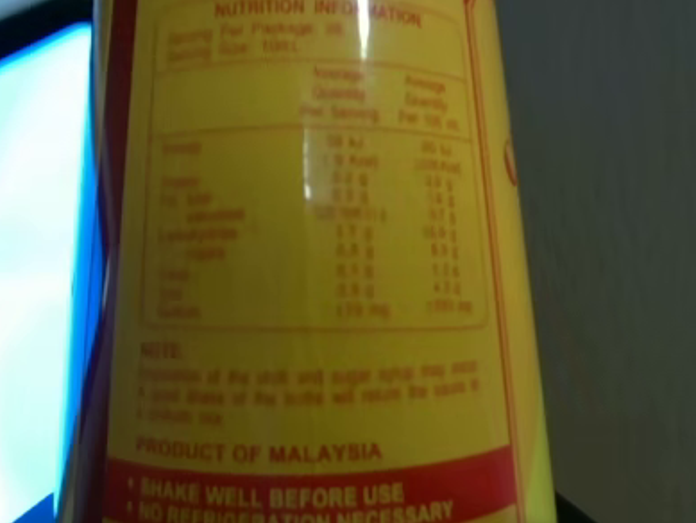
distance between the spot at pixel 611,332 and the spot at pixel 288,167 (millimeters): 166
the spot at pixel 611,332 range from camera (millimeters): 193
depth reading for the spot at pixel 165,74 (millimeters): 61
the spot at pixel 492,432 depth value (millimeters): 62
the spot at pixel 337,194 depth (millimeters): 59
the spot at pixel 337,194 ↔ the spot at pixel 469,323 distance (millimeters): 20
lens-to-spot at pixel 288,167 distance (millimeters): 58
